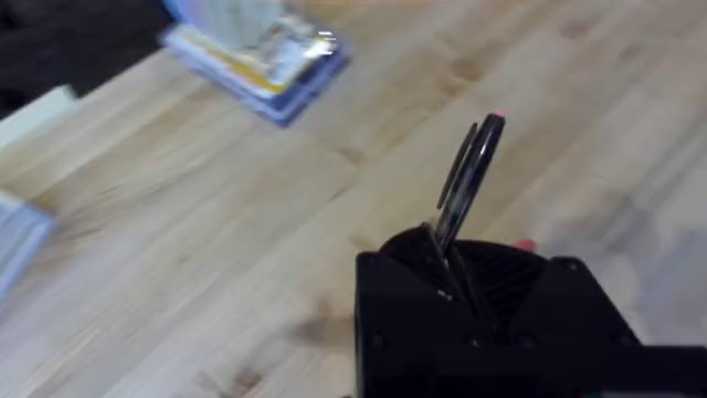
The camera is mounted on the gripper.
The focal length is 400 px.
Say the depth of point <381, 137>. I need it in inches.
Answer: 17.9
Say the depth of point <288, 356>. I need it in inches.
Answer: 14.8
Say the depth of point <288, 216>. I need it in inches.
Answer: 16.7
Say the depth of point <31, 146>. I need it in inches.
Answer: 18.2
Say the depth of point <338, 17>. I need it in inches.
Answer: 20.4
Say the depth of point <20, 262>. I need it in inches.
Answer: 16.2
